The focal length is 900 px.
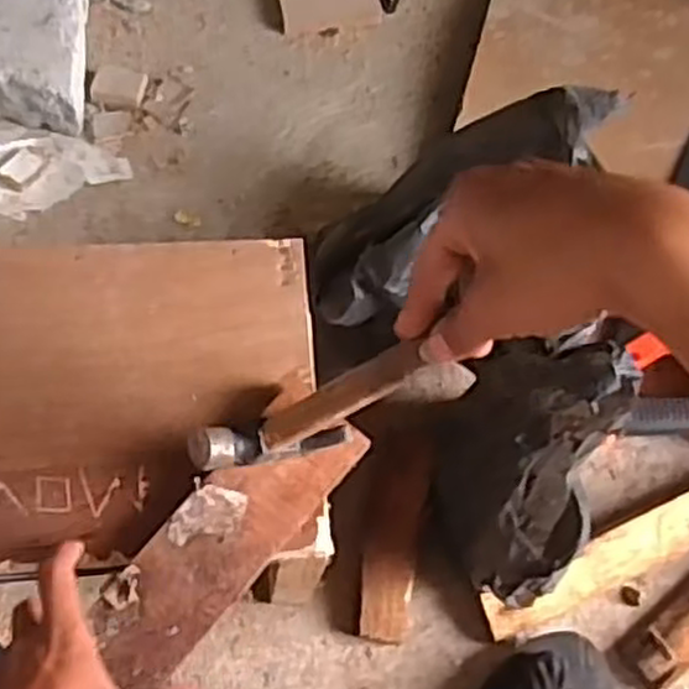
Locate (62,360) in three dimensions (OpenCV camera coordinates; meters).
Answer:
(-0.190, 0.010, 0.595)

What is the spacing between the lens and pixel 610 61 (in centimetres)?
100.9

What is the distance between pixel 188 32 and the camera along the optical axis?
0.991m

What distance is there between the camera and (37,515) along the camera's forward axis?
554mm

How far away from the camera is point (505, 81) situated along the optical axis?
0.970 meters

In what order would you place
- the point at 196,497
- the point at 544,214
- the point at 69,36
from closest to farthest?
the point at 544,214 < the point at 196,497 < the point at 69,36

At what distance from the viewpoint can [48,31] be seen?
888 millimetres

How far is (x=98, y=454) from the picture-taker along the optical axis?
1.878ft

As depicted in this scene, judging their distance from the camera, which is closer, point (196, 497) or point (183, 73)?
point (196, 497)

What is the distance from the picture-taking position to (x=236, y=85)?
96.0cm

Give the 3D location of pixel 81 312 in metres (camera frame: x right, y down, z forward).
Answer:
(-0.182, -0.023, 0.607)

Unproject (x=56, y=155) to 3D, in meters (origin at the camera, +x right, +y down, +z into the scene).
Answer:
(-0.297, -0.195, 0.901)

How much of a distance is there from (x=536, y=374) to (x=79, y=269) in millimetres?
327

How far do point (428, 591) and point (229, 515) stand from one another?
0.289 metres

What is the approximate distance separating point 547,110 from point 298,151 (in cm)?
28.2

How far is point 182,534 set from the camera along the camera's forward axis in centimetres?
53.4

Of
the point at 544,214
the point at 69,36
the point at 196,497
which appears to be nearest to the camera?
the point at 544,214

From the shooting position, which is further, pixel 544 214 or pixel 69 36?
pixel 69 36

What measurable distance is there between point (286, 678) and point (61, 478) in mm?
282

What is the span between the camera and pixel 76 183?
2.938 ft

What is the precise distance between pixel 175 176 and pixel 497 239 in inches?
24.76

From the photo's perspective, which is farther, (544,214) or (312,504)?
(312,504)

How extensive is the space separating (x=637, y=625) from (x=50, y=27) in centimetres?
78.7
